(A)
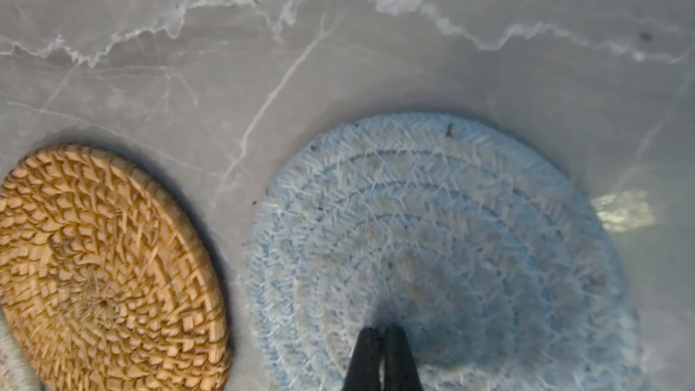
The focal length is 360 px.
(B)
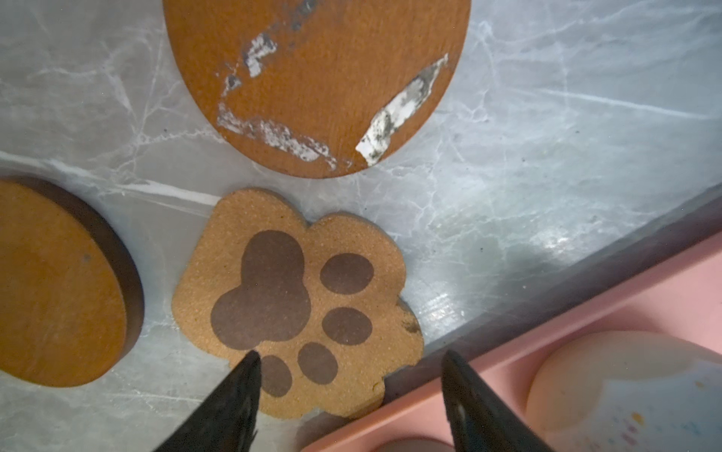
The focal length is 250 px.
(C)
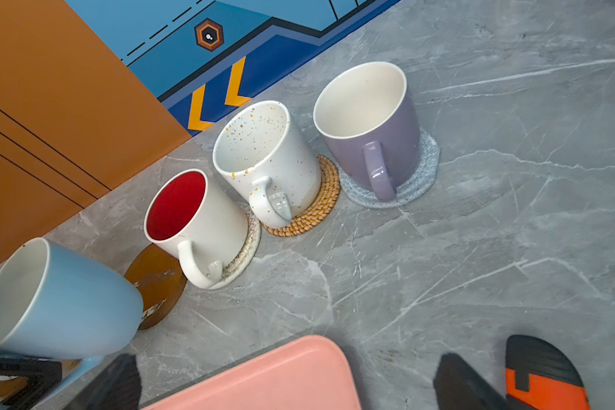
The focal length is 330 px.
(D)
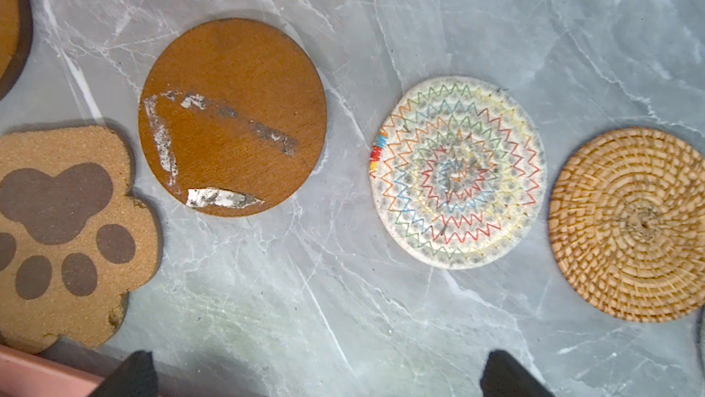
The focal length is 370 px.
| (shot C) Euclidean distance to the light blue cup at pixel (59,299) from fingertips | 238 millimeters |
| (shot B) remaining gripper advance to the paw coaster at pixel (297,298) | 34 millimeters |
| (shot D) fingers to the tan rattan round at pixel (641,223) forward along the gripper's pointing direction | 115 millimeters |
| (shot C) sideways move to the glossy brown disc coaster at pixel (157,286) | Left 160 millimeters |
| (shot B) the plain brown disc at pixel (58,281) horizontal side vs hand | Left |
